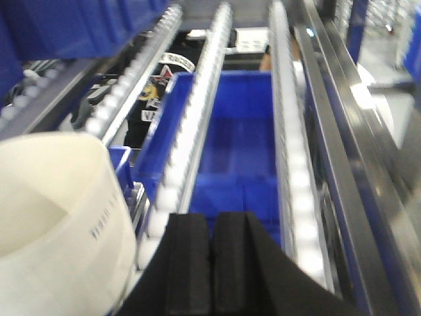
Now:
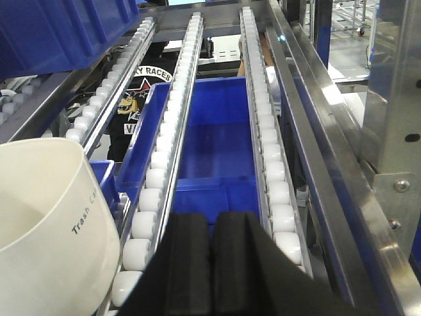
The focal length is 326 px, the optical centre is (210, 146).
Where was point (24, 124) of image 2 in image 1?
[45, 109]
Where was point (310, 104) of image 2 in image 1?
[340, 106]
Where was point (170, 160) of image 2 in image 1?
[191, 160]
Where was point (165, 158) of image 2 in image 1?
[186, 156]
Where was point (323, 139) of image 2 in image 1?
[352, 147]
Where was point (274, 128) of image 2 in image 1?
[300, 132]
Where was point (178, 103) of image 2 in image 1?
[201, 99]
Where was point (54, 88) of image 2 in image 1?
[77, 74]
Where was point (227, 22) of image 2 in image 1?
[256, 14]
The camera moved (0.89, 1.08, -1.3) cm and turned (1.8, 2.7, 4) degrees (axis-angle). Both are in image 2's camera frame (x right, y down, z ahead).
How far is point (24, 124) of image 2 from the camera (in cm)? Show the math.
Match in image 1: (45, 109)
Lens distortion: small
With the camera's turn undone = (45, 109) rotated by (-1.8, -2.7, -4) degrees = (24, 131)
Disparity in y = 131 − 124 = 7 px, too small to triangulate
Estimated depth ≈ 50.9 cm
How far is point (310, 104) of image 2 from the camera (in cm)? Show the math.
Match in image 1: (340, 106)
Lens distortion: small
With the camera's turn undone = (340, 106) rotated by (-1.8, -2.7, -4) degrees = (319, 109)
Disparity in x = 319 − 310 = 9 px, too small to triangulate
Estimated depth ≈ 48.4 cm
